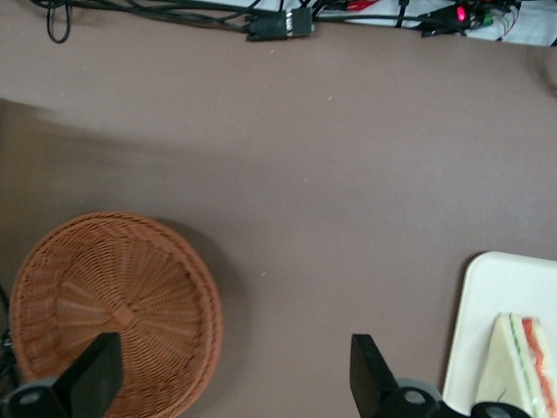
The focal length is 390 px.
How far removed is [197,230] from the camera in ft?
1.785

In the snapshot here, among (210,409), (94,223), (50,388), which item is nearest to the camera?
(50,388)

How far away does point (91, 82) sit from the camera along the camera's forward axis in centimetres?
55.5

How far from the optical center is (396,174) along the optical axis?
52.3cm

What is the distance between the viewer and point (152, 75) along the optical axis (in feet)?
1.799

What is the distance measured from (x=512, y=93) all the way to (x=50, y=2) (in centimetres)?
64.5

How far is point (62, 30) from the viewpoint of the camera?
0.558 metres

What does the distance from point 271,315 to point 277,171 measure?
198mm

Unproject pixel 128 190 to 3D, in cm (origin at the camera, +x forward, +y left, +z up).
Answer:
(55.2, 21.5, 2.7)

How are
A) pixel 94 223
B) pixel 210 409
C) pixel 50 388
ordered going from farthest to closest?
1. pixel 210 409
2. pixel 94 223
3. pixel 50 388

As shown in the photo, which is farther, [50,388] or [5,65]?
[5,65]

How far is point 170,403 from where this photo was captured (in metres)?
0.501

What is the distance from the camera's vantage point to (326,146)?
0.530 m

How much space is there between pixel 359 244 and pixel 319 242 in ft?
0.176

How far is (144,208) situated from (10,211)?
0.684 feet

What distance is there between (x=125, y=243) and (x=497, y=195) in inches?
19.81

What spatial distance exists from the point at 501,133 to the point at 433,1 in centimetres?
19.3

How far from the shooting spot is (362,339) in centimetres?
13.9

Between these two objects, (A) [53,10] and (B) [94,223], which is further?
(A) [53,10]

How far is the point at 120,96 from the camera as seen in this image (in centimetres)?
55.2

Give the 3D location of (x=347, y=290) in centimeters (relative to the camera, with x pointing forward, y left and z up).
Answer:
(52.9, -9.3, -11.1)

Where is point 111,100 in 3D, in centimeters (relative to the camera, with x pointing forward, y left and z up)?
(55.3, 24.0, 15.5)

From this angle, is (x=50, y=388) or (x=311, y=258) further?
(x=311, y=258)
